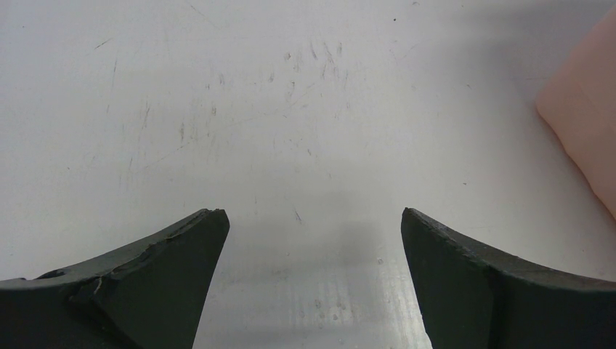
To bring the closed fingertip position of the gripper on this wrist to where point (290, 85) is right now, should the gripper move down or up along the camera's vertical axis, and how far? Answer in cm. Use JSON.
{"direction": "up", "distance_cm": 8.9}

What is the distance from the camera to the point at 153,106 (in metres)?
0.23

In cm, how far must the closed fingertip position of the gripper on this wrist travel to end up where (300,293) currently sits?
6.6

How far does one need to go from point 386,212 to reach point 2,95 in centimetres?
29.2

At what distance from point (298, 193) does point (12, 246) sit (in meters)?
0.18

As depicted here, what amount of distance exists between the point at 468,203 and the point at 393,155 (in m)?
0.06

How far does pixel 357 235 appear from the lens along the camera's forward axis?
202 millimetres

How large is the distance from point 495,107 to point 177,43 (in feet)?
0.84

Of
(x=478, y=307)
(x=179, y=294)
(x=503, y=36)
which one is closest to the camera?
(x=478, y=307)

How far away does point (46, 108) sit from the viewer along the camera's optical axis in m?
0.23

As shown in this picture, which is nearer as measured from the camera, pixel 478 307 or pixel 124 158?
pixel 478 307

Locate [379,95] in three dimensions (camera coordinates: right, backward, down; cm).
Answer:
(5.1, -24.0, -6.2)

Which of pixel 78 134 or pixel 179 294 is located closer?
pixel 179 294

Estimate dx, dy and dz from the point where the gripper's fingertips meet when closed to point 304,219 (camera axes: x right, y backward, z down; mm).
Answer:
(-4, -56, 9)

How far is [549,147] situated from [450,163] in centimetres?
7.7

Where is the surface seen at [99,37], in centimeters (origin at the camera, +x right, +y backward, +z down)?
(-17.5, -25.6, -11.5)

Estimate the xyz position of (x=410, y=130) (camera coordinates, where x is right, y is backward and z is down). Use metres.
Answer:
(0.071, -0.230, -0.034)

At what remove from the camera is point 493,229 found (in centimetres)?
20.3

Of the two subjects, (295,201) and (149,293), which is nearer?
(149,293)

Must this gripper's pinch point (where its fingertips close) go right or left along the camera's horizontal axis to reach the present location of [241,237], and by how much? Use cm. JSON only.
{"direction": "left", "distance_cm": 4.4}

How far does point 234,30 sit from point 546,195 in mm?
266

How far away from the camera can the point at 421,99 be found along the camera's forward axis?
0.785 ft

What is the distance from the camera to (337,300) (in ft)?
0.62

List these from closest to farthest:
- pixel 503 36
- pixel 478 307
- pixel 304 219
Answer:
pixel 478 307
pixel 304 219
pixel 503 36

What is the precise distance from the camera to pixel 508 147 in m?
0.23

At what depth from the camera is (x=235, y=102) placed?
0.23 metres

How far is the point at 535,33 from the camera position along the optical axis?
0.865 feet
